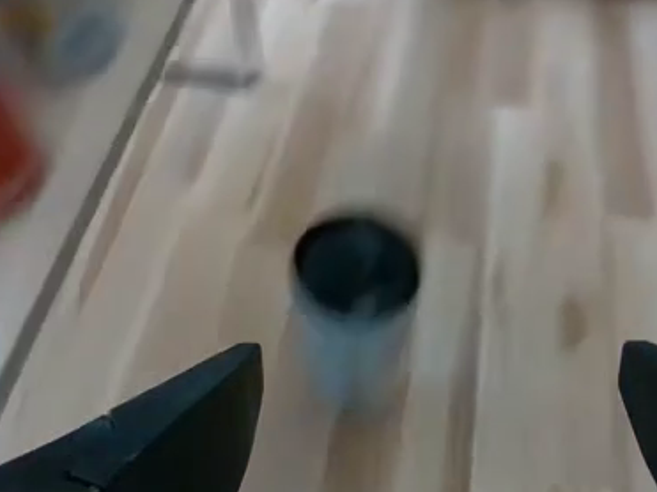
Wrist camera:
- What depth would a depth sensor at the camera report for point column 395, row 209? Answer in a sentence.
- Point column 395, row 209 has a depth from the camera of 44.0 centimetres.
- What's the distance to point column 271, row 78 from the camera position? Answer in a sentence.
- Relative to the camera, point column 271, row 78 sits at a depth of 51.6 centimetres.
- Which would the camera see as farther away: point column 84, row 338 or point column 578, row 112? Answer in a sentence.
- For point column 84, row 338 versus point column 578, row 112, the deeper object is point column 578, row 112.
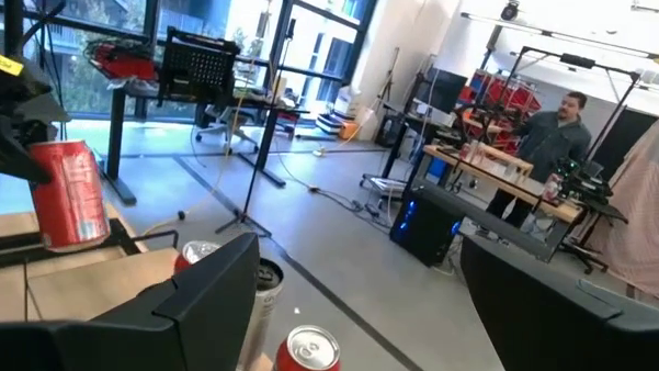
- What depth would a depth sensor at the camera report for point column 339, row 8? Answer in a sentence.
- Point column 339, row 8 has a depth from the camera of 515.3 centimetres.
- What's the distance to point column 365, row 175 from the camera position? Answer in a sentence.
- Relative to the camera, point column 365, row 175 sits at a depth of 416.2 centimetres.
- Which would the camera see as farther away: point column 626, row 4 or point column 69, row 97? Answer in a sentence.
- For point column 626, row 4 versus point column 69, row 97, the deeper object is point column 626, row 4.
